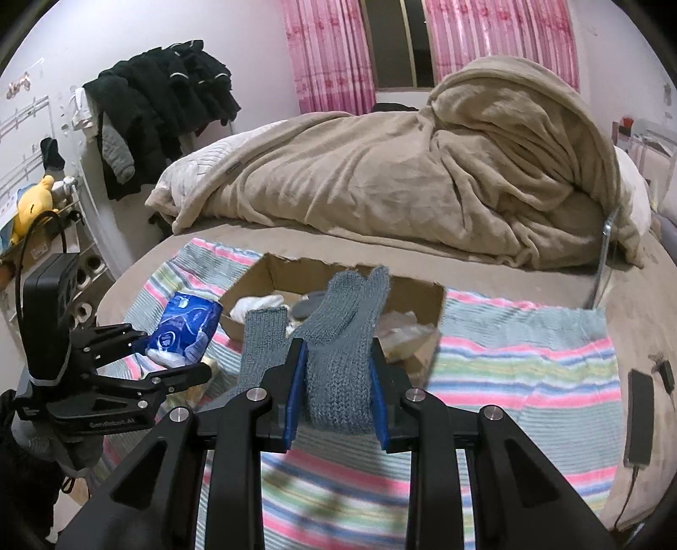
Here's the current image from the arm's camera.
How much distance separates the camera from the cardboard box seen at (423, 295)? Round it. 28cm
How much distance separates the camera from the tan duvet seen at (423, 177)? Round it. 43cm
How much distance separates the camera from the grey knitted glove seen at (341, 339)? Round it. 12cm
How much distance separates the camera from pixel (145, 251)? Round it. 151cm
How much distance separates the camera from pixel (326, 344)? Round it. 12cm
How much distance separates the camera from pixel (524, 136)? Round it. 31cm
